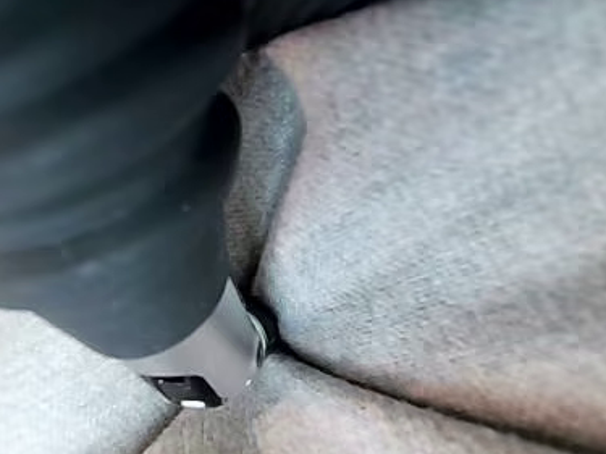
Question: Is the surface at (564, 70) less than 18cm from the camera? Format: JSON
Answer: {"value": true}

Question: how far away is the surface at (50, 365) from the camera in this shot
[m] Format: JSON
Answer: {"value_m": 0.096}

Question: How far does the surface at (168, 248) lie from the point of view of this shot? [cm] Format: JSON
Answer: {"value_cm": 8.3}

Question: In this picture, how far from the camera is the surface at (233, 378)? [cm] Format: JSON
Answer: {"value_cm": 10.0}

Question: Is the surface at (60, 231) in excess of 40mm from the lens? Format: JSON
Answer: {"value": true}

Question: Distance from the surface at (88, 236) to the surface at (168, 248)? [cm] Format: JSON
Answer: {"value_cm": 1.4}

